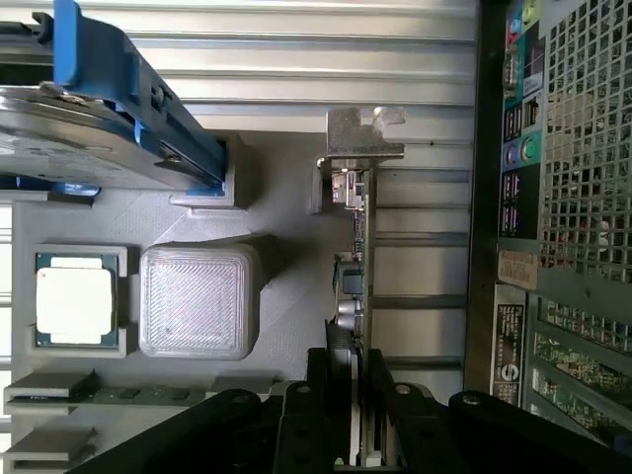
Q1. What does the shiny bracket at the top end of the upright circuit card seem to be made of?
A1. Metal

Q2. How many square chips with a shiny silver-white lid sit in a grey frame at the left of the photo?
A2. Just one

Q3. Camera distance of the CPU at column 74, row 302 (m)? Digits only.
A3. 0.219

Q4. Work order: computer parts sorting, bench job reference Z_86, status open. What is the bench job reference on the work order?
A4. Z_86

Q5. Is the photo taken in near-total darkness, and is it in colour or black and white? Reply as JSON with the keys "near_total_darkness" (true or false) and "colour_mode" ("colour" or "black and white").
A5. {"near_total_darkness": false, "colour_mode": "colour"}

